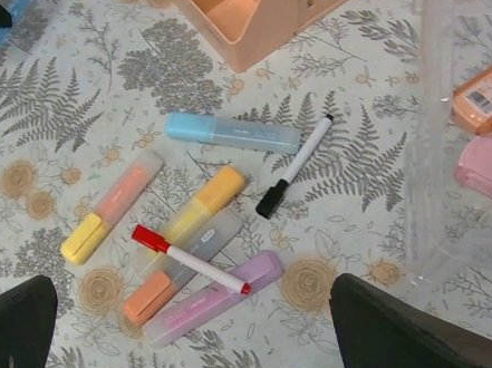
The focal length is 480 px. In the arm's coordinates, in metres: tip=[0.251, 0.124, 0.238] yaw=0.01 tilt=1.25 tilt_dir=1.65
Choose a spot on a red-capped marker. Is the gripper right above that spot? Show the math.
Red-capped marker: pixel (191, 259)
Where the gripper would land: (265, 359)
Offset right in the image ≈ -0.049 m
Offset up in the image ≈ 0.073 m
Image right, in the arm's axes = (cos(yaw), sin(yaw)) = (cos(0.01), sin(0.01)) = (1.000, 0.010)
Image up, in the arm's axes = (-sin(yaw), cos(yaw)) = (-0.010, 1.000)
Move = offset right × image right + offset up × image up = -0.049 × (1.000, 0.010) + 0.073 × (-0.010, 1.000) = (-0.050, 0.073) m
New position = tip + move = (0.251, 0.124) + (-0.050, 0.073) = (0.201, 0.197) m
Distance to move = √((-0.050)² + 0.073²) = 0.088 m
Lined up (within 0.02 m)? 0.088 ≥ 0.02, so no
